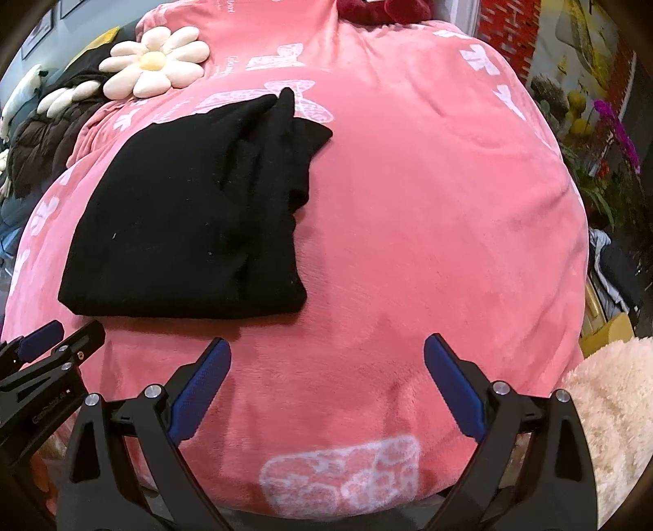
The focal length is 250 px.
| the surface at [209, 160] depth | 166 millimeters |
| garment pixel | [196, 213] |
